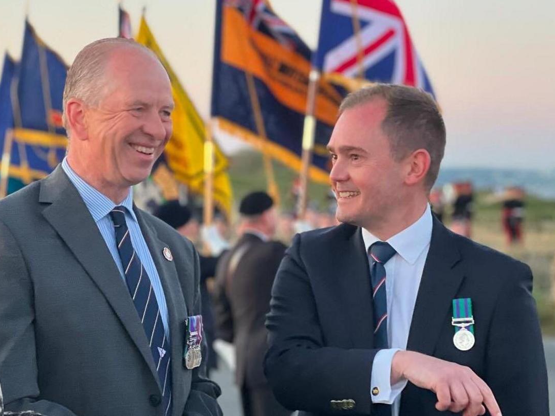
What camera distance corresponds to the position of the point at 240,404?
473 inches

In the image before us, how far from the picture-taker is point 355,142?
3.34m

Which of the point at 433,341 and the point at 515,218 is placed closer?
the point at 433,341

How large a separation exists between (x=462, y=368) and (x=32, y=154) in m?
15.7

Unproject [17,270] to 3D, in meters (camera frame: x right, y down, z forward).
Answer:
(-0.65, 0.16, 2.95)

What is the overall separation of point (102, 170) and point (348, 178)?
0.69 metres

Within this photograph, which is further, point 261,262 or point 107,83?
point 261,262

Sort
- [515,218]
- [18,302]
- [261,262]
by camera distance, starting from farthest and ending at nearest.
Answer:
[515,218]
[261,262]
[18,302]

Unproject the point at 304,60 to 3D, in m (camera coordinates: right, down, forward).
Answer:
(0.27, -1.50, 12.01)

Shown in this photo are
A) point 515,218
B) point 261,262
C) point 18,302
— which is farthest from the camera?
point 515,218

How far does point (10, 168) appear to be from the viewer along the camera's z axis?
18.3m

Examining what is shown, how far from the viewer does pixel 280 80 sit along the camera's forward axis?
11961 mm

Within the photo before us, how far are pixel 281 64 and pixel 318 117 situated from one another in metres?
0.68

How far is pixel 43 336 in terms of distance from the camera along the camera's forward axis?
2961 mm

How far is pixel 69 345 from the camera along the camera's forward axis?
2.98 meters

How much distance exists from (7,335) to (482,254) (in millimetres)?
1304

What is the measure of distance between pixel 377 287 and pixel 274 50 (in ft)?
28.8

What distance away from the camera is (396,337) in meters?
3.24

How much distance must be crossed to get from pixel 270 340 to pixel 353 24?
812cm

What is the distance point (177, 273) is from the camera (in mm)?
3445

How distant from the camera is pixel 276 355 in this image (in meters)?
3.28

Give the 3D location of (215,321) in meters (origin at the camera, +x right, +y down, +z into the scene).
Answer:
(-0.49, 0.89, 9.27)

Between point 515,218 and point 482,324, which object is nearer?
point 482,324
